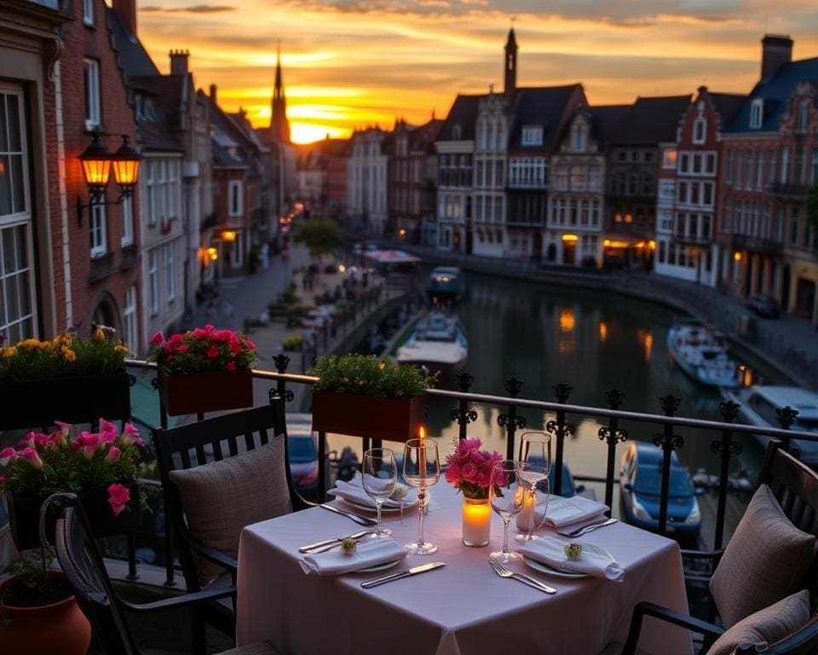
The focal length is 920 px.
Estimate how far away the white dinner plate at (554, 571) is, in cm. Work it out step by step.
Opposite edges: (523, 558), (588, 577)
Actual size across the view ≈ 24.6 cm
Size in pixels = √((588 − 523)² + (577 − 558)²) = 68 px
Distance = focal length × actual size ÷ size in pixels = 920 × 24.6 ÷ 68 = 332.8 cm
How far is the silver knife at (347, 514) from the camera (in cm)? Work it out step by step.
Opposite edges: (317, 505), (374, 525)
Actual size across the view ≈ 25.5 cm
Size in pixels = √((374 − 317)² + (525 − 505)²) = 60 px
Distance = focal length × actual size ÷ size in pixels = 920 × 25.5 ÷ 60 = 391.0 cm
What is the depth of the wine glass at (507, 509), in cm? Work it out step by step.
Opposite edges: (506, 459), (506, 563)
Actual size across the view ≈ 39.7 cm
Size in pixels = 563 − 459 = 104 px
Distance = focal length × actual size ÷ size in pixels = 920 × 39.7 ÷ 104 = 351.2 cm
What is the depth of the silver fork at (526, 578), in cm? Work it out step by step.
Opposite edges: (488, 561), (555, 593)
Actual size across the view ≈ 27.2 cm
Size in pixels = √((555 − 488)² + (593 − 561)²) = 74 px
Distance = focal length × actual size ÷ size in pixels = 920 × 27.2 ÷ 74 = 338.2 cm
